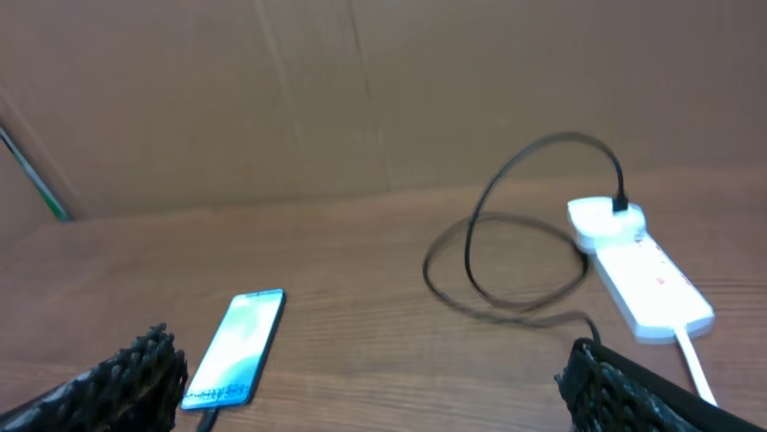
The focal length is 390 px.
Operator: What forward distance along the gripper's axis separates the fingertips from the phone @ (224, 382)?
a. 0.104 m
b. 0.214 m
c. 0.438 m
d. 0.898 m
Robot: b.
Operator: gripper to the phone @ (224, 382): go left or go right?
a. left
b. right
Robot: a.
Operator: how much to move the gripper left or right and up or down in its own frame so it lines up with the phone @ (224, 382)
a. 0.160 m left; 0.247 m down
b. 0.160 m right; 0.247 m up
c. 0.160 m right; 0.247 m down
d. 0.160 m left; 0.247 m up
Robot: a.
